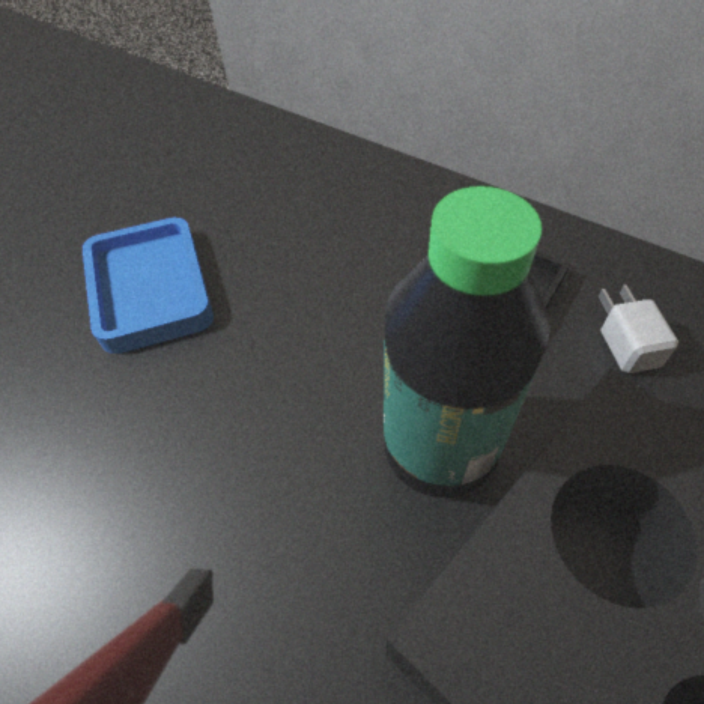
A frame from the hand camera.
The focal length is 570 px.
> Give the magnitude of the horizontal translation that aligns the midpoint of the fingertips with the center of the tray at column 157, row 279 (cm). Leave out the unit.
24
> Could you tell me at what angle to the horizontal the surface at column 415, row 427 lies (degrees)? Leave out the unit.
90
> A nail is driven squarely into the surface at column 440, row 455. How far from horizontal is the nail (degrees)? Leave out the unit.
0
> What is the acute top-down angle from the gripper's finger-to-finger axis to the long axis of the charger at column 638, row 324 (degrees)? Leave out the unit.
77
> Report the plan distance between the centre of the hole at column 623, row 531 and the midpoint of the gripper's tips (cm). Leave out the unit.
8
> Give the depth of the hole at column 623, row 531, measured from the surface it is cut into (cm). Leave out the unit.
4
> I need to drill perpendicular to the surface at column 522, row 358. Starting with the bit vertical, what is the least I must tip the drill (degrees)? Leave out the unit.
62
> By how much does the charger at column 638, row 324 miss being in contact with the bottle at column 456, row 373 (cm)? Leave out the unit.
7
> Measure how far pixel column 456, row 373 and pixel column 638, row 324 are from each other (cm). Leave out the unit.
15
